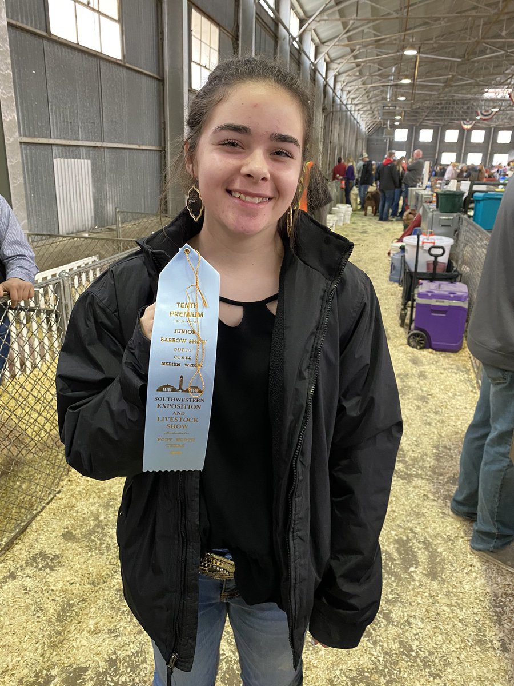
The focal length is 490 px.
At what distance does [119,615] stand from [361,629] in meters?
1.29

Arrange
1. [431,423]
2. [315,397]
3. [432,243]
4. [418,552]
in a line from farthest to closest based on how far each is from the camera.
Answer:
[432,243]
[431,423]
[418,552]
[315,397]

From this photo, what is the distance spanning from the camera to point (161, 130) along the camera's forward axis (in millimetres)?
8289

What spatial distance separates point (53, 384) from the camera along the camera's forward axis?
10.9ft

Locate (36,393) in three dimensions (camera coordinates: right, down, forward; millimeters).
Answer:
(-1654, 379, 3676)

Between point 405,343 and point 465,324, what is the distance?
0.67 meters

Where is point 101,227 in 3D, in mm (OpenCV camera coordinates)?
(-2213, -1644, 6973)

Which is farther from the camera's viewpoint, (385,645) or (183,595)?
(385,645)

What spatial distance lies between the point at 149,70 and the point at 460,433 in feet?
23.3

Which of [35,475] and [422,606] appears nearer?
[422,606]

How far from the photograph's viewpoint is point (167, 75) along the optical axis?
7.93m

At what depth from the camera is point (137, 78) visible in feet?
24.0

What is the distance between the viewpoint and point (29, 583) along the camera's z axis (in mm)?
2146

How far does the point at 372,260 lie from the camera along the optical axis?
30.1 feet

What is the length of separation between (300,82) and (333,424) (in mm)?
731

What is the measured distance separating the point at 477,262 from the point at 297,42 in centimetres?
1194

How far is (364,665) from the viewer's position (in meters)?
1.84

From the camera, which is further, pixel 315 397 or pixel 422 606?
pixel 422 606

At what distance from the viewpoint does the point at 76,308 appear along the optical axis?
3.23 ft

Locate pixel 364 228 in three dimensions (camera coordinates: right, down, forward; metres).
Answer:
(2.95, -3.14, 13.46)

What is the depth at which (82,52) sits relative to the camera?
19.6ft

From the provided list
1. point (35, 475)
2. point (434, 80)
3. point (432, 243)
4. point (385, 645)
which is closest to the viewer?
point (385, 645)

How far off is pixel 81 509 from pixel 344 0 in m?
15.6
